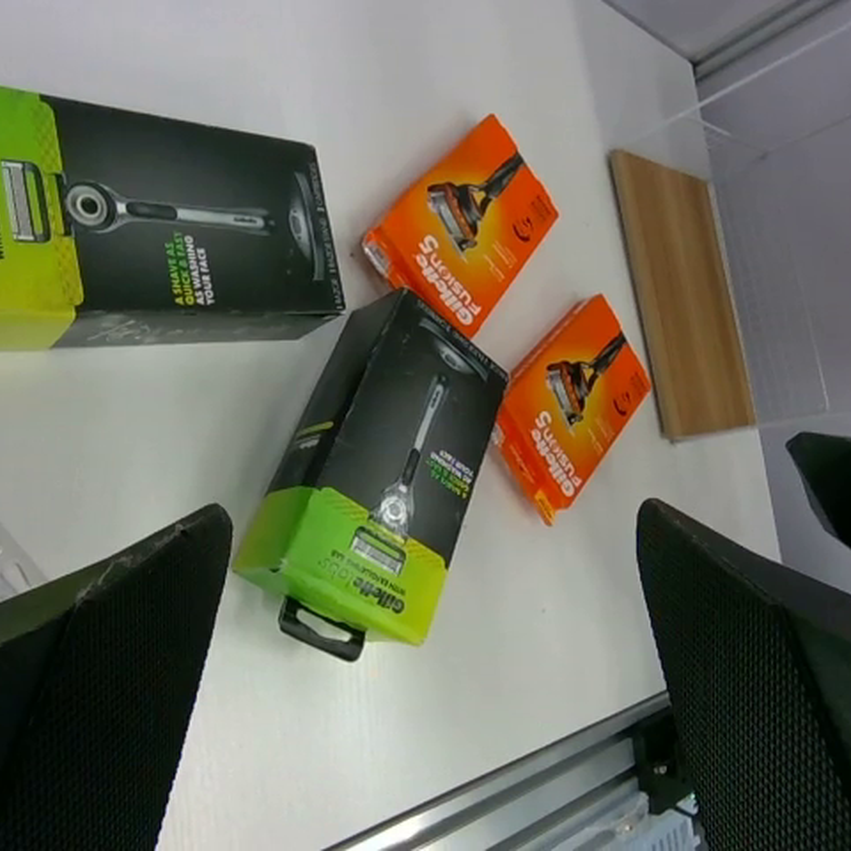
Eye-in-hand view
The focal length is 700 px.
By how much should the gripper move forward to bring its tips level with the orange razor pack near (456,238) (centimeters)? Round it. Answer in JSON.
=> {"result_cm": 33}
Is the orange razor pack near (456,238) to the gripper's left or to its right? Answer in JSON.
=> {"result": "right"}
